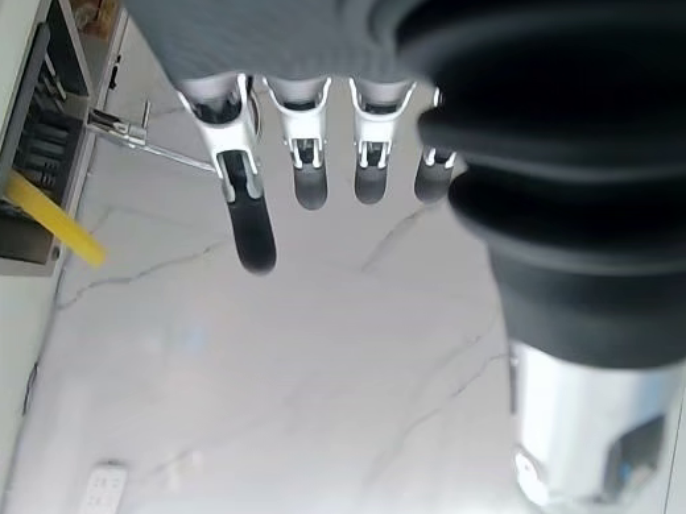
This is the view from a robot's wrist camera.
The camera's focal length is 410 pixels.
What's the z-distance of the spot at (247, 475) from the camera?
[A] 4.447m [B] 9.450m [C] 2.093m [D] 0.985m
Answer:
D
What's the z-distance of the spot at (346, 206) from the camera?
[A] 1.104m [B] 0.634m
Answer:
A
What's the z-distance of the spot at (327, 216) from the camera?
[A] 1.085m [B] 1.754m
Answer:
A
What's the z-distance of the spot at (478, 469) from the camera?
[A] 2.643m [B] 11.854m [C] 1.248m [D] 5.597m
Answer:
C
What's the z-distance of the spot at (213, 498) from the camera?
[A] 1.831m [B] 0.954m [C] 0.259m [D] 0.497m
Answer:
B
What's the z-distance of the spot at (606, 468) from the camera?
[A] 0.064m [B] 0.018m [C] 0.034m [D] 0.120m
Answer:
A
